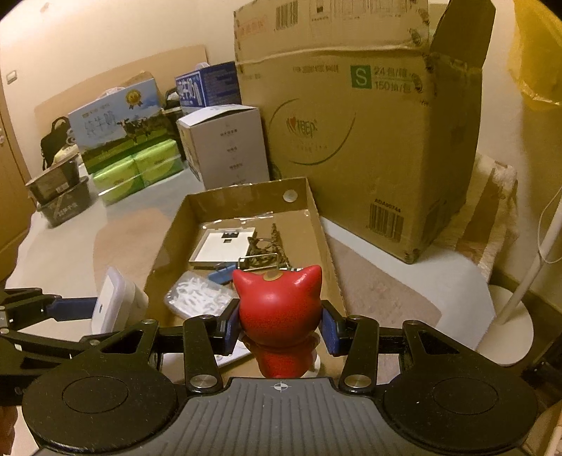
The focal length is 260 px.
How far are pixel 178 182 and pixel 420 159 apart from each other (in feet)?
1.909

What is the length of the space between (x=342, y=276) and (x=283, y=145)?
0.248m

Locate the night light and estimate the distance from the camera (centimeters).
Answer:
(112, 303), 14.4 centimeters

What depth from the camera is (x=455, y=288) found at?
286 millimetres

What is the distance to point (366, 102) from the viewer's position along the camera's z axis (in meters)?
0.260

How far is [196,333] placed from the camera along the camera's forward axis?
8.2 cm

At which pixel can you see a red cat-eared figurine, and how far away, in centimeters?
(278, 303), 11.2 centimeters

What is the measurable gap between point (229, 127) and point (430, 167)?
0.326 m

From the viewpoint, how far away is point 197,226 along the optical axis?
1.485 ft

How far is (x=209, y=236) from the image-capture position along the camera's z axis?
0.431 metres

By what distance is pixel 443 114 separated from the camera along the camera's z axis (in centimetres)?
22.6

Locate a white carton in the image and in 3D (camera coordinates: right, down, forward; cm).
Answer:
(225, 144), at (-9.4, -17.3, 43.1)

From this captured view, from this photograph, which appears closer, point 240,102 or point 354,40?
point 354,40

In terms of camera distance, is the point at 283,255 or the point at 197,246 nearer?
the point at 283,255

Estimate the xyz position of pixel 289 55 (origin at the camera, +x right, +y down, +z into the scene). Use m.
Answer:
(0.015, -0.269, 0.308)

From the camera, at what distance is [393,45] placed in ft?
0.628

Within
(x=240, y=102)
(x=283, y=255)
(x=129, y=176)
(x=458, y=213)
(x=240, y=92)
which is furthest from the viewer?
(x=129, y=176)

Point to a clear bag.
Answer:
(197, 298)

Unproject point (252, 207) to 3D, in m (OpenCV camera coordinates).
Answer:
(-0.046, -0.061, 0.455)

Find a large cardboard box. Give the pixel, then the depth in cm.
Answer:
(355,126), 29.2 cm

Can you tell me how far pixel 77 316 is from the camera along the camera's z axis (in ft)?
0.545

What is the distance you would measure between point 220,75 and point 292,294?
1.759 feet
